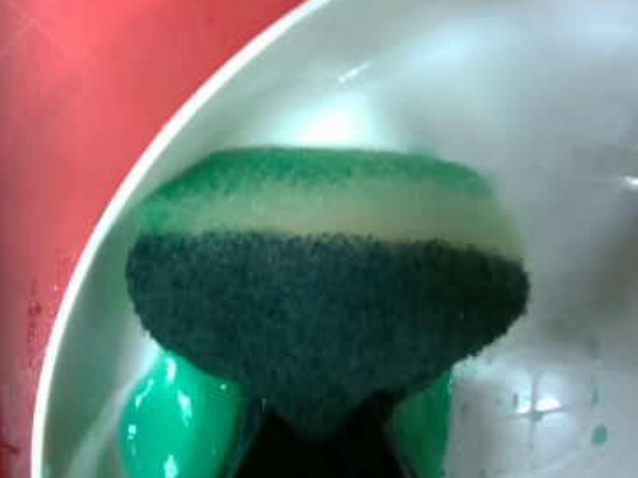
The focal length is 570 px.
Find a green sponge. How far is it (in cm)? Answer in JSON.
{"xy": [328, 276], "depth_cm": 8.4}
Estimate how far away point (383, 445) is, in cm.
7.4
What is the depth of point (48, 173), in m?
0.10
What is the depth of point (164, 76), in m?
0.09
